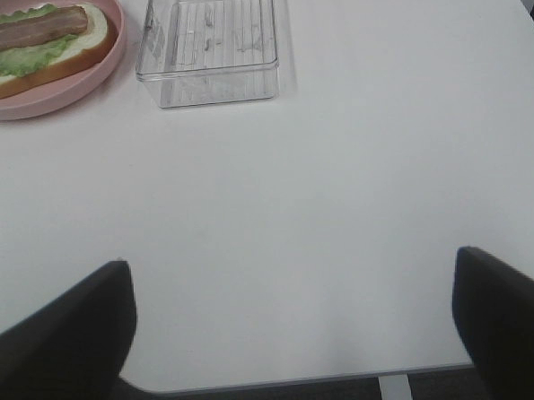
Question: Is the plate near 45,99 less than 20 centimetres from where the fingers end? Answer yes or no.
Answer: No

